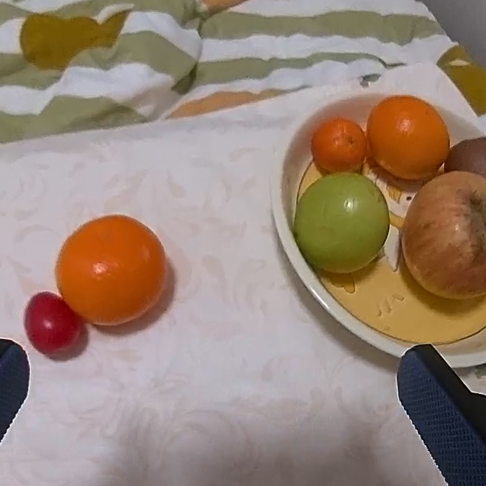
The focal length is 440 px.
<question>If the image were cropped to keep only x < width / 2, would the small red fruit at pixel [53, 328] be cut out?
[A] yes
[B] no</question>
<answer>[B]</answer>
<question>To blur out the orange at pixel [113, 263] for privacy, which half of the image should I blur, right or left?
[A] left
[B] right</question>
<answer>[A]</answer>
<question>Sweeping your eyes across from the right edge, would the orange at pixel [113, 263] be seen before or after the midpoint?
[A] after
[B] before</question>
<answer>[A]</answer>
